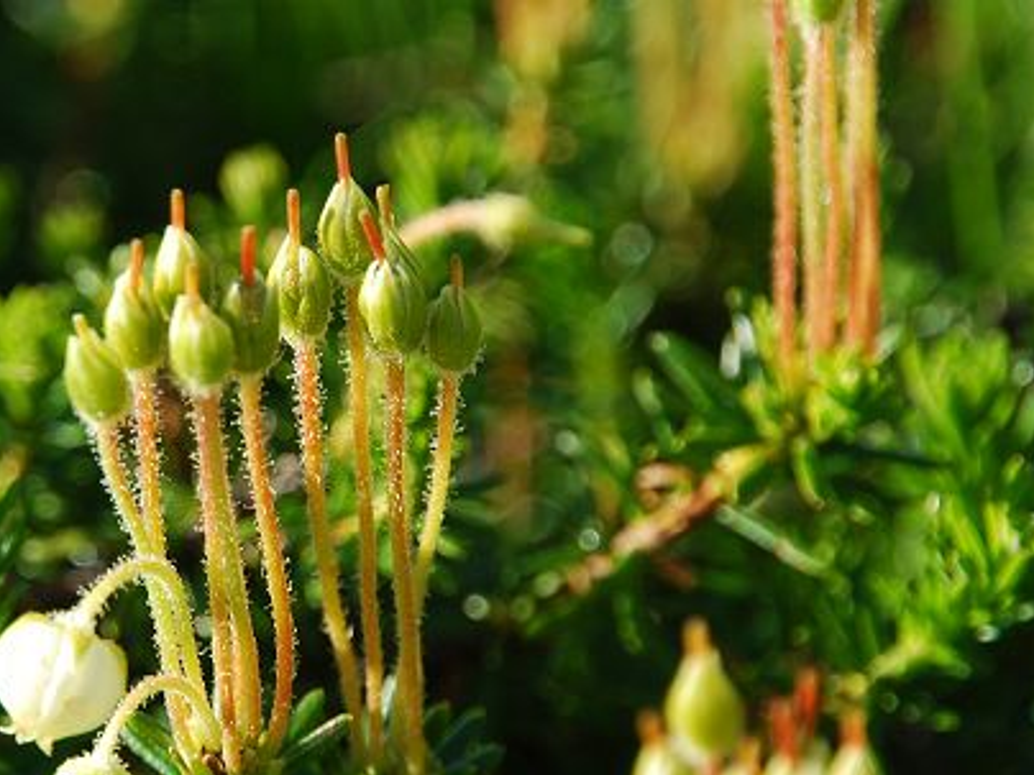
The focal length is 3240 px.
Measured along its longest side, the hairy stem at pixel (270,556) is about 0.018 m.
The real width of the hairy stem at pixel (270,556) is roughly 0.001 m.
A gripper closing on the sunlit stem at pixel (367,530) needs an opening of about 0.001 m.
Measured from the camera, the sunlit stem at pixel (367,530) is 0.162 m away.
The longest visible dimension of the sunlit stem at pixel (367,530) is 0.025 m.
